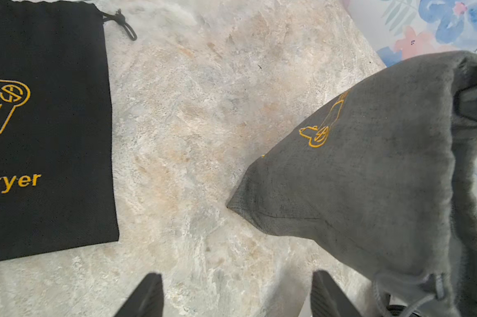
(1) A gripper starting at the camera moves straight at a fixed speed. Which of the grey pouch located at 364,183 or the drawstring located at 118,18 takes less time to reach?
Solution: The grey pouch
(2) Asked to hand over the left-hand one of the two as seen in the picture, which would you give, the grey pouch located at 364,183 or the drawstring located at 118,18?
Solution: The drawstring
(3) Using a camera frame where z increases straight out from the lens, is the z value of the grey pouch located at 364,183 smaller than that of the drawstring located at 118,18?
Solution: Yes
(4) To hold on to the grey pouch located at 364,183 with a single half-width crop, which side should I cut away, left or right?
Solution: Left
